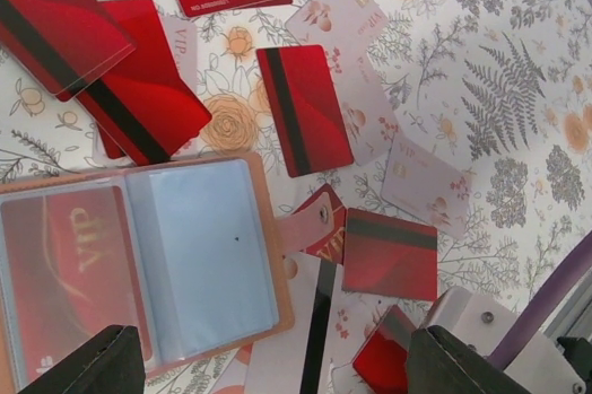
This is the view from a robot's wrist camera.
[request] Figure out whether the red black-striped card seen at 304,104 lies left or right of the hand.
[reply] right
[request] The red black-striped card seen at 304,104 is how far from the camera in millimetres? No need to be exact.
[reply] 322 millimeters
